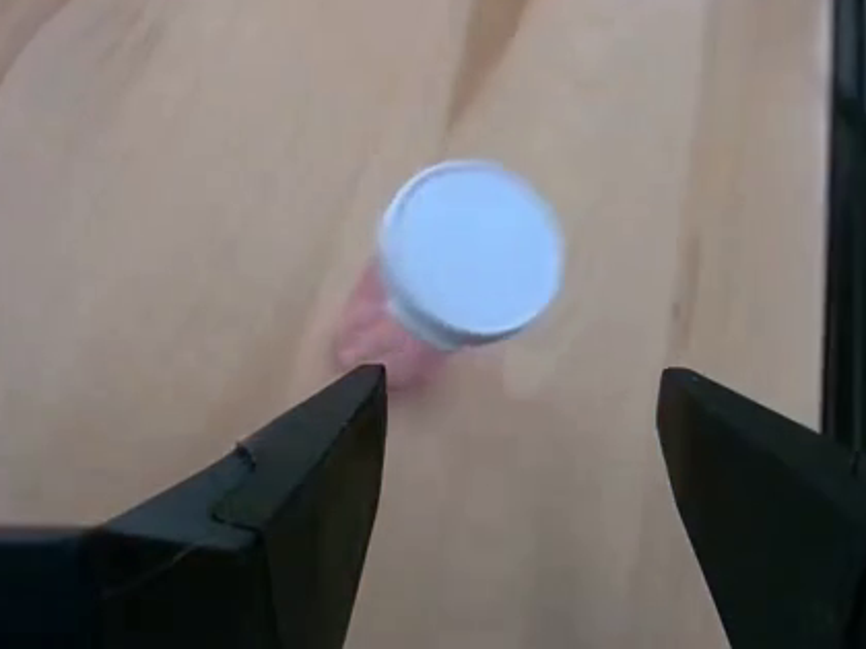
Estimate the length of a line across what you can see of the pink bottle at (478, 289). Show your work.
Actual size ≈ 2.2 cm
Edge pixels: (379, 247), (536, 314)
Size in the image = sqrt((536 - 379)^2 + (314 - 247)^2) = 171 px
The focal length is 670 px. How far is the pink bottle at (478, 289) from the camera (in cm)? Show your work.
Depth = focal length * actual size / size in the image = 670 * 2.2 / 171 = 8.6 cm
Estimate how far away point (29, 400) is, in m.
0.13
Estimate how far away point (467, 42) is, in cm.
19.4
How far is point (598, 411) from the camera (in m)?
0.17
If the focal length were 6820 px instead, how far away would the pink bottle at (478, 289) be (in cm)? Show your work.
Depth = focal length * actual size / size in the image = 6820 * 2.2 / 171 = 87.7 cm
